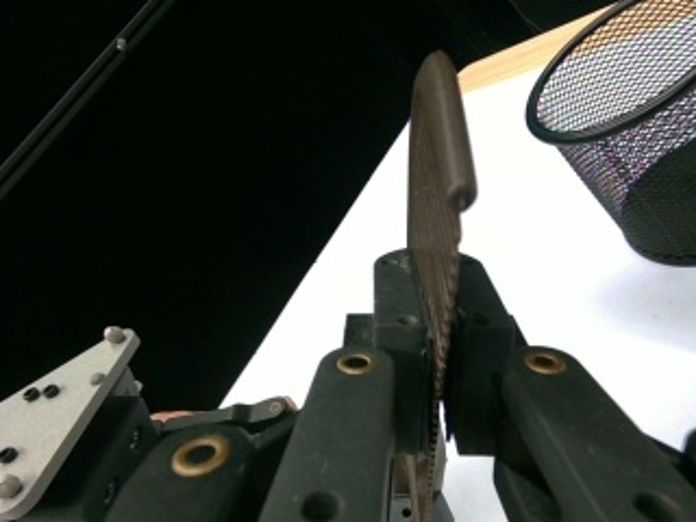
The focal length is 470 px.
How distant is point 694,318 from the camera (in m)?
0.200

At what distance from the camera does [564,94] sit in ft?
0.741

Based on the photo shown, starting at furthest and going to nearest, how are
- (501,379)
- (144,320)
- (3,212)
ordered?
(144,320) → (3,212) → (501,379)

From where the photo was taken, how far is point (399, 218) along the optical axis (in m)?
0.473

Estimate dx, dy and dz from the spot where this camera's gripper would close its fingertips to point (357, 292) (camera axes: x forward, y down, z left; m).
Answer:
(0.339, 0.024, 0.007)

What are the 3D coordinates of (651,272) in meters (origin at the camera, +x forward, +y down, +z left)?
(0.229, 0.006, -0.155)

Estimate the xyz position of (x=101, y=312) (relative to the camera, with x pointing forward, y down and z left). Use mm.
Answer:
(1084, 113, 542)

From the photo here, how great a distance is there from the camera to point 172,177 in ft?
3.747

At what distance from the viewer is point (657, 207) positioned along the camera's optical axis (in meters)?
0.195

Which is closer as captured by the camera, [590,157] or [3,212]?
[590,157]

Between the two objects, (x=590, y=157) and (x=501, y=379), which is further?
(x=590, y=157)

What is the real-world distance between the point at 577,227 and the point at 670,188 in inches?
3.98

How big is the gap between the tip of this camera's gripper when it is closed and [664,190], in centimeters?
14.2

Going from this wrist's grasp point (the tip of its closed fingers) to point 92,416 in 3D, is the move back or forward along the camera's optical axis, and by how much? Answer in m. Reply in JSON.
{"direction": "forward", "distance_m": 0.051}

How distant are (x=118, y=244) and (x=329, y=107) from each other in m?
0.662

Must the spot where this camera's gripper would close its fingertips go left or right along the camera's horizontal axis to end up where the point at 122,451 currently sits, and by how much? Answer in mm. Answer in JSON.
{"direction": "left", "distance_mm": 92}

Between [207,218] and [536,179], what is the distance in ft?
3.199

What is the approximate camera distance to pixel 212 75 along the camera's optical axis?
116.9cm

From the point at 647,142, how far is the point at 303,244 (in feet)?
3.877

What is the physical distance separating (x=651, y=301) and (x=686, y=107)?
0.332 feet

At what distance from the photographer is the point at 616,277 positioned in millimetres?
243

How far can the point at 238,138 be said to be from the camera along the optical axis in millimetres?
1215

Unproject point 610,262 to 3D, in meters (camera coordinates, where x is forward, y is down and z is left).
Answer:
(0.252, 0.001, -0.146)

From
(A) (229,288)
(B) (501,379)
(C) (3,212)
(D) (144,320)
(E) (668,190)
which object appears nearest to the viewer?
(B) (501,379)

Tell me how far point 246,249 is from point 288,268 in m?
0.127

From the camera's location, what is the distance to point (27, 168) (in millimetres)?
997

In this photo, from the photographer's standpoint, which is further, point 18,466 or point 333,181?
point 333,181
